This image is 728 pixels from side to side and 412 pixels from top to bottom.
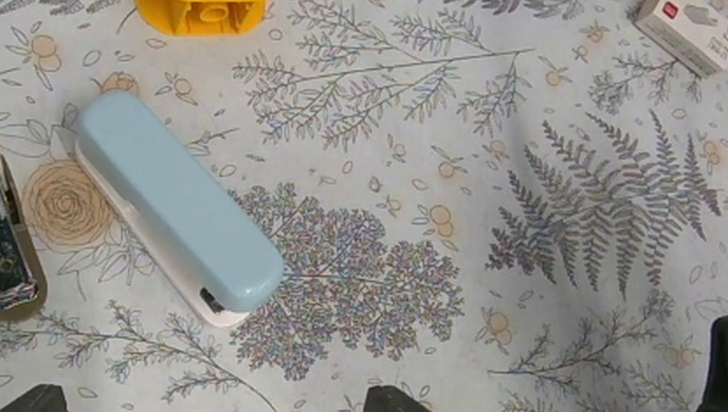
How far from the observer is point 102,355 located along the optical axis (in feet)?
0.982

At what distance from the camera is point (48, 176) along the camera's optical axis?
0.310m

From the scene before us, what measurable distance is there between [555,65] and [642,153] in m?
0.069

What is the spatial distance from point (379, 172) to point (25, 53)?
6.81 inches

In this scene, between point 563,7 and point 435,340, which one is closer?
point 435,340

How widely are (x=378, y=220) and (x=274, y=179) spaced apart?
54mm

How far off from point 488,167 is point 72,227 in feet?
0.692

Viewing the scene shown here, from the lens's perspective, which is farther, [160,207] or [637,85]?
[637,85]

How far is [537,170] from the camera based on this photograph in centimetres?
41.8

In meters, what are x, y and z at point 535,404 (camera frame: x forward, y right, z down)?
(0.382, 0.083, 0.098)

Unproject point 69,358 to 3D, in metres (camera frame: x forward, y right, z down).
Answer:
(0.293, -0.122, 0.063)

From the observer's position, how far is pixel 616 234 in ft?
1.409

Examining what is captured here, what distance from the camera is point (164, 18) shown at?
13.64 inches

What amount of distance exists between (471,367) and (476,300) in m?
0.033

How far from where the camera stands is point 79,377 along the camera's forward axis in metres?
0.293

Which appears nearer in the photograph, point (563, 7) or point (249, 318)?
point (249, 318)

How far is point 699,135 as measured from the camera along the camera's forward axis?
1.547 feet

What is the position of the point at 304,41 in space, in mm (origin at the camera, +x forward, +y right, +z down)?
(380, -31, -79)

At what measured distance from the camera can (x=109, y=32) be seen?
1.112 feet

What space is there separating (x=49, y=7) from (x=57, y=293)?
0.129 meters

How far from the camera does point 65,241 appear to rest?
0.306m

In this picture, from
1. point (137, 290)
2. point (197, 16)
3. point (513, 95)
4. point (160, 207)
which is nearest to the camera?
point (160, 207)

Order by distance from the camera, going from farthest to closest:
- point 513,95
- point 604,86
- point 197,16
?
point 604,86
point 513,95
point 197,16
